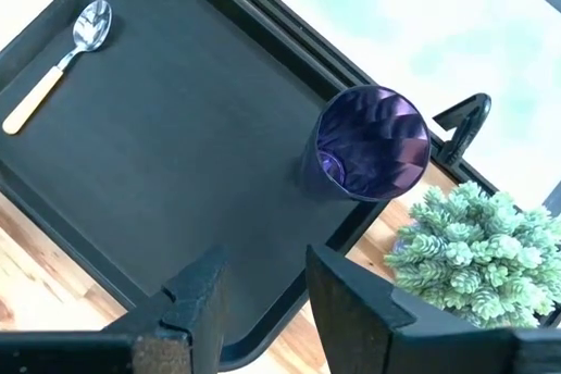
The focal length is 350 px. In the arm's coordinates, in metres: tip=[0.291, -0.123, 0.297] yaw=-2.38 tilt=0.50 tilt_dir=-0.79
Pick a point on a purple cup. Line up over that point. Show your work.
Purple cup: at (366, 152)
Spot straight below the gripper: (250, 247)
Error right in the image ≈ 0.117 m
Error up in the image ≈ 0.097 m
Image right, in the arm's axes = (cos(yaw), sin(yaw)) = (cos(-2.38), sin(-2.38)) = (-0.724, -0.690)
Image up, in the arm's axes = (-sin(yaw), cos(yaw)) = (0.690, -0.724)
Move = error right · image right + error up · image up = 0.117 · (-0.724, -0.690) + 0.097 · (0.690, -0.724) = (-0.018, -0.151) m
Goal = tip + move = (0.291, -0.123) + (-0.018, -0.151) = (0.273, -0.274) m
Length of the move = √((-0.018)² + (-0.151)²) = 0.152 m
Lined up to begin with (within 0.02 m)? 0.152 ≥ 0.02, so no
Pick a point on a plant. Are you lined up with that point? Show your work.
Plant: at (477, 260)
Spot straight below the gripper: (250, 247)
Error right in the image ≈ 0.187 m
Error up in the image ≈ -0.010 m
Image right, in the arm's axes = (cos(yaw), sin(yaw)) = (cos(-2.38), sin(-2.38)) = (-0.724, -0.690)
Image up, in the arm's axes = (-sin(yaw), cos(yaw)) = (0.690, -0.724)
Move = error right · image right + error up · image up = 0.187 · (-0.724, -0.690) + (-0.010) · (0.690, -0.724) = (-0.142, -0.122) m
Goal = tip + move = (0.291, -0.123) + (-0.142, -0.122) = (0.149, -0.245) m
Length of the move = √((-0.142)² + (-0.122)²) = 0.187 m
Lined up (within 0.02 m)? 0.187 ≥ 0.02, so no
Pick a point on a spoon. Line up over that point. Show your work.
Spoon: at (91, 27)
Spot straight below the gripper: (250, 247)
Error right in the image ≈ -0.195 m
Error up in the image ≈ 0.266 m
Image right, in the arm's axes = (cos(yaw), sin(yaw)) = (cos(-2.38), sin(-2.38)) = (-0.724, -0.690)
Image up, in the arm's axes = (-sin(yaw), cos(yaw)) = (0.690, -0.724)
Move = error right · image right + error up · image up = -0.195 · (-0.724, -0.690) + 0.266 · (0.690, -0.724) = (0.325, -0.058) m
Goal = tip + move = (0.291, -0.123) + (0.325, -0.058) = (0.616, -0.181) m
Length of the move = √(0.325² + (-0.058)²) = 0.330 m
Lined up to begin with (within 0.02 m)? 0.330 ≥ 0.02, so no
